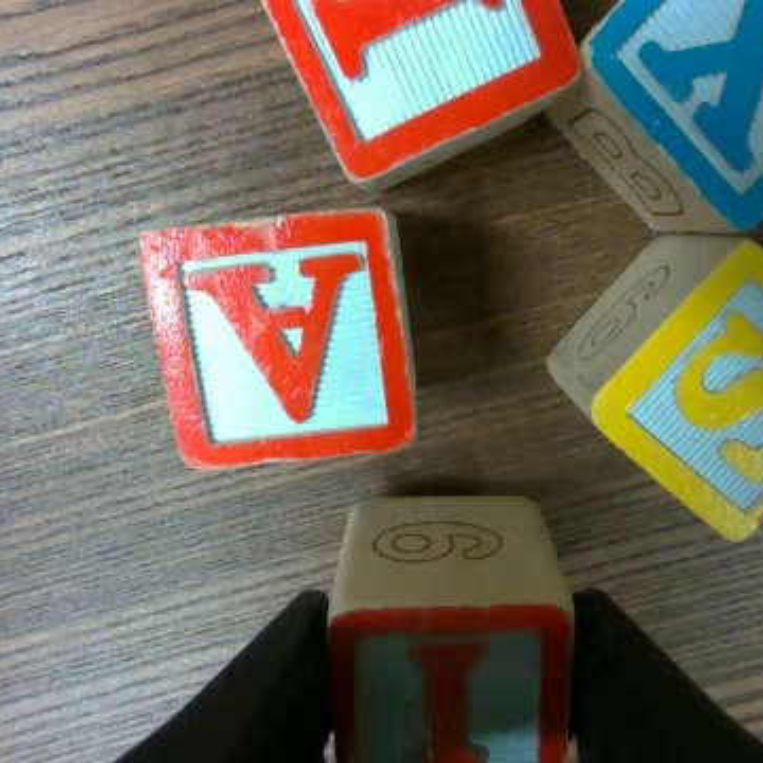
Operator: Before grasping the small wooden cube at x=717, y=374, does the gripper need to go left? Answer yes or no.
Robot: no
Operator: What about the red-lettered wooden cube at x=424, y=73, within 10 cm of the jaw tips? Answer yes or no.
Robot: yes
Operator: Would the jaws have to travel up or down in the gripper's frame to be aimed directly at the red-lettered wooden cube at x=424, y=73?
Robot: up
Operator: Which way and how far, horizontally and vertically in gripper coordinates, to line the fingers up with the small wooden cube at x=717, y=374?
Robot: right 3.4 cm, up 3.5 cm
